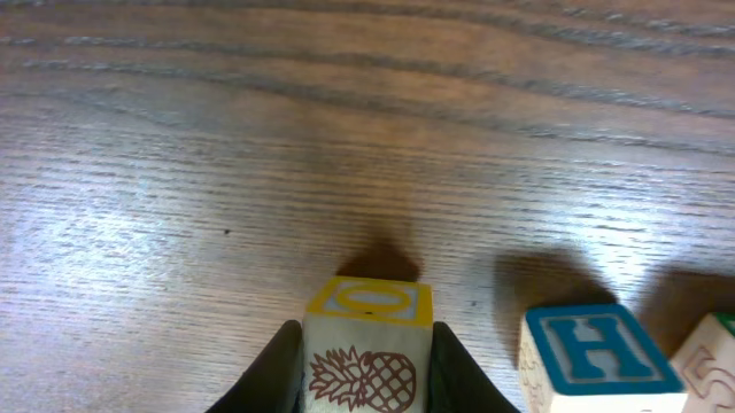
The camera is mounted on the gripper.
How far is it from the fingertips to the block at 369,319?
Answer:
1.6 centimetres.
